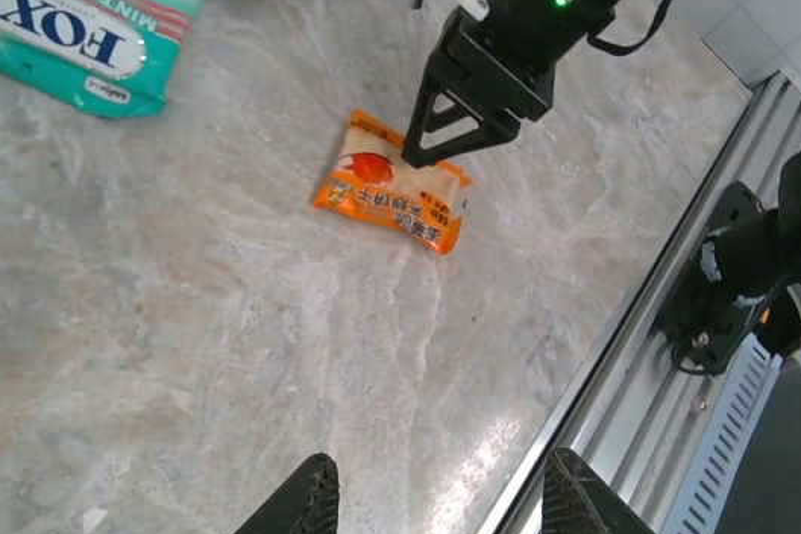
Measured at the fingertips, my distance to the green packet near (76, 2) is 36.1 cm.
In camera coordinates, the orange packet near (372, 187) has a depth of 38.7 cm.
The horizontal offset in the image from the tool tip to the orange packet near (372, 187) is 4.2 cm left.
